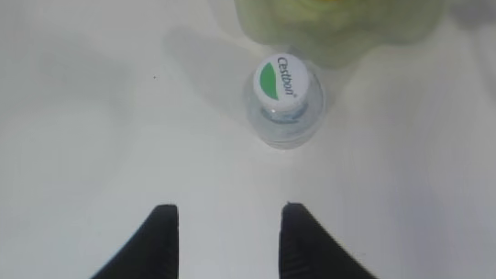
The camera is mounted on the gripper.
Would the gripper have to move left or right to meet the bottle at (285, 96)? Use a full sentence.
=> Relative to my fingers, the bottle at (285, 96) is on my right.
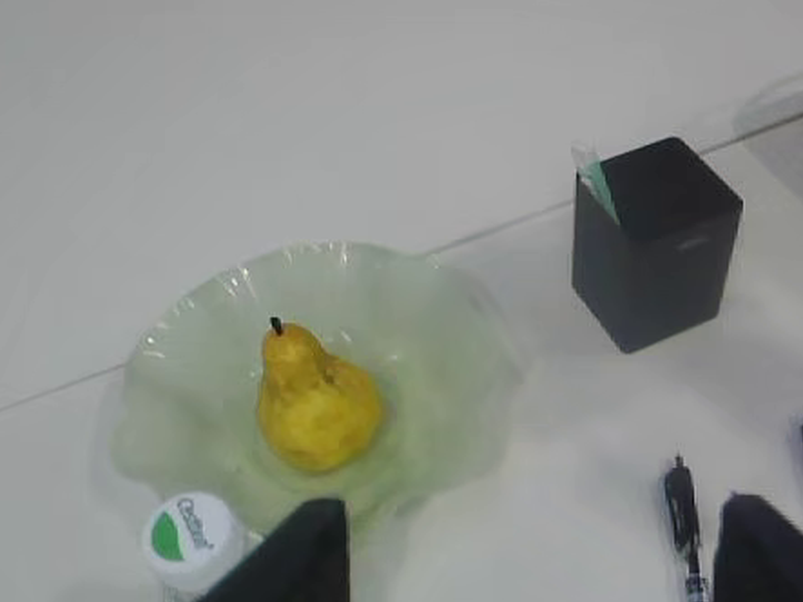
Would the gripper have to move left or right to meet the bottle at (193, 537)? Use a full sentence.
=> Relative to my fingers, the bottle at (193, 537) is on my left.
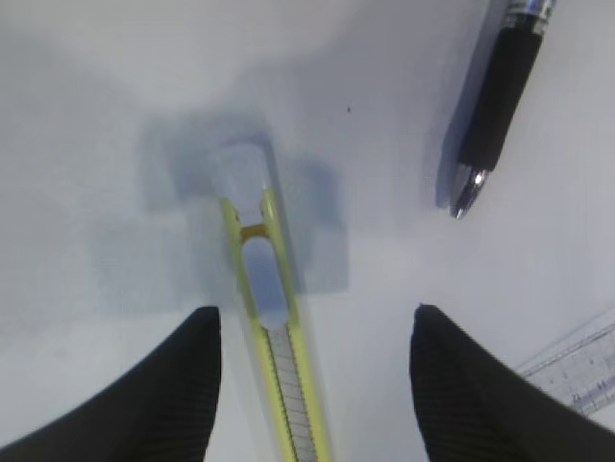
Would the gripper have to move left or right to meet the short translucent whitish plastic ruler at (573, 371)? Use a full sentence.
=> Relative to my fingers, the short translucent whitish plastic ruler at (573, 371) is on my right.
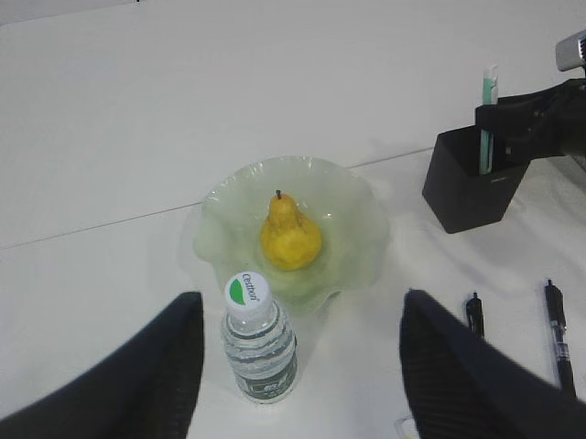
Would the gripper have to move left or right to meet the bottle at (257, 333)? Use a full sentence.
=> Relative to my fingers, the bottle at (257, 333) is on my left.
